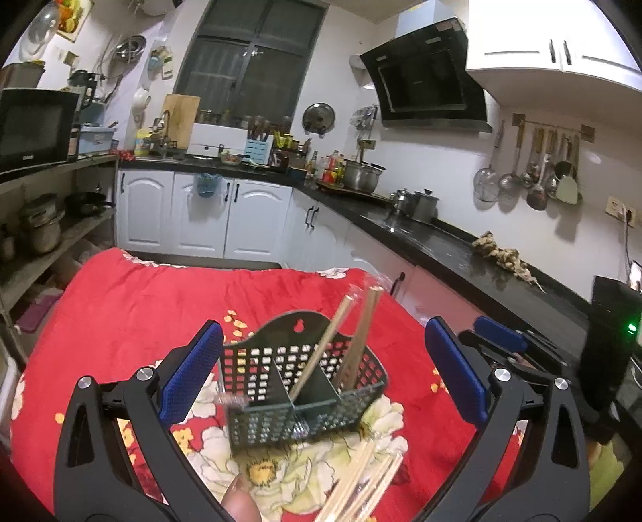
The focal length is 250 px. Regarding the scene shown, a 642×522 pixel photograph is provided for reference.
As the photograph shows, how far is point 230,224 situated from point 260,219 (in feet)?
0.707

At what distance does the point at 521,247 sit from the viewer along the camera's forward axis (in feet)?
2.582

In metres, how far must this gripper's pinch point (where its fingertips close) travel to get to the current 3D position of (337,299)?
0.469

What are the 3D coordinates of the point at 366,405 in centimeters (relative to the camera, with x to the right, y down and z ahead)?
(5.5, 18.2, 25.9)

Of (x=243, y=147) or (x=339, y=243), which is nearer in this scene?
(x=339, y=243)

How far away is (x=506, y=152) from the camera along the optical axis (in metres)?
0.817

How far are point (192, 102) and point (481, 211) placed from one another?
7.242 ft

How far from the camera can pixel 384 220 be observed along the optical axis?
923 mm

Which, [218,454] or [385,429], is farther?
[385,429]

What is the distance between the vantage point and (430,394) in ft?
1.142

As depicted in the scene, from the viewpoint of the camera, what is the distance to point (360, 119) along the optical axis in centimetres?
193.0

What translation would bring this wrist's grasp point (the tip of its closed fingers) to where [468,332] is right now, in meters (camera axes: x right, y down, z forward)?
(0.111, 0.023, 0.025)

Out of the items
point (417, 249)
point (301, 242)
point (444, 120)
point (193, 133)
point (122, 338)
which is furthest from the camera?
point (193, 133)

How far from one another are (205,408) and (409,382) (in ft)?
1.086

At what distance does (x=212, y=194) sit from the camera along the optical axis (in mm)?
1446

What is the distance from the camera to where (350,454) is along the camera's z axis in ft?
0.779

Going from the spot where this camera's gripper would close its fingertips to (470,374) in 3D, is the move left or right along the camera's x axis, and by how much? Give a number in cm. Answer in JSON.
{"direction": "right", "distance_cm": 5.0}

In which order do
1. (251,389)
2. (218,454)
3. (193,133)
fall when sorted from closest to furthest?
(218,454) → (251,389) → (193,133)

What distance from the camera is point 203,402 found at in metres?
0.256

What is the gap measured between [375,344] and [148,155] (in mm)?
2022

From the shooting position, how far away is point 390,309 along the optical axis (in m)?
0.599

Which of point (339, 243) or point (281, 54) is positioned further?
point (281, 54)

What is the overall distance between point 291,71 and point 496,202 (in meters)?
2.069

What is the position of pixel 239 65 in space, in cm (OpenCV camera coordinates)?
(-75.3, -175.8, 169.8)

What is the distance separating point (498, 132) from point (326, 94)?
5.409 ft

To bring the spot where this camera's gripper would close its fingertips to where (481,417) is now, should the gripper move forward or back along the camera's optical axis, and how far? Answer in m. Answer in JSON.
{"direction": "back", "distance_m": 0.081}

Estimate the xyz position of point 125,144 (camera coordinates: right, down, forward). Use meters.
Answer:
(-1.501, -0.855, 1.310)
